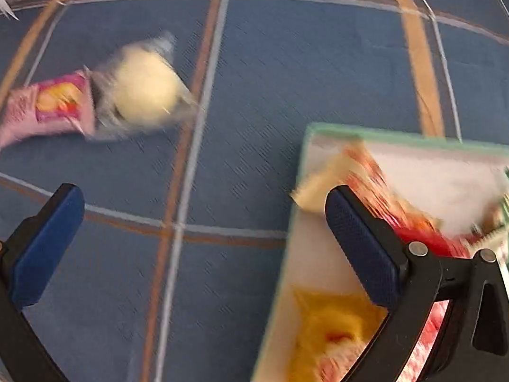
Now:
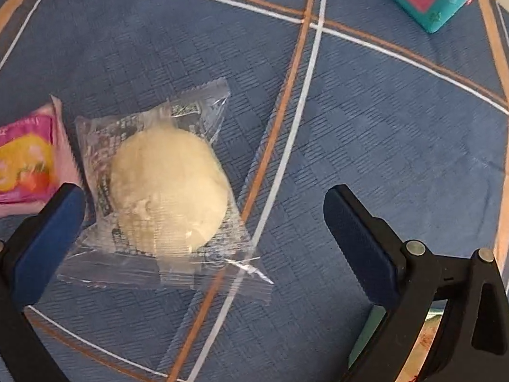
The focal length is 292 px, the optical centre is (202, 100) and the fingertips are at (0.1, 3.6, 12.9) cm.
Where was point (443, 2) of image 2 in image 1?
out of view
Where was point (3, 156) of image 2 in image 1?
[50, 93]
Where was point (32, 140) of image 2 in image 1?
[68, 85]
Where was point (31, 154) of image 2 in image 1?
[67, 93]
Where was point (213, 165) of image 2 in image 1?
[170, 71]
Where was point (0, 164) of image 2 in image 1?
[48, 97]
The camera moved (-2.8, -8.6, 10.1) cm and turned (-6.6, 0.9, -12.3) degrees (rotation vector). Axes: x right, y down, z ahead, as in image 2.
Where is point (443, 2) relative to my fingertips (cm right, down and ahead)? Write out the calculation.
Same point in image 1: out of view, so can't triangulate
Depth by eye ~ 14.7 cm
Right of the camera ~ 17.3 cm
Down from the camera ~ -7.0 cm
Offset = (right, down, depth) - fingertips = (17.3, -7.0, 14.7) - (0.1, 3.6, 12.9) = (17.2, -10.6, 1.8) cm
Between the fingers? no
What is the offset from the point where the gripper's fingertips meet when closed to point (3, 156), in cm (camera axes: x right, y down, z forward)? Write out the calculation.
Same point in image 1: (50, 93)
Lens distortion: too large to triangulate
Depth by eye ~ 11.3 cm
Right of the camera ~ -9.4 cm
Down from the camera ~ 2.7 cm
Offset = (right, down, depth) - fingertips = (-9.4, 2.7, 11.3) - (0.1, 3.6, 12.9) = (-9.5, -0.9, -1.6) cm
Between the fingers? no
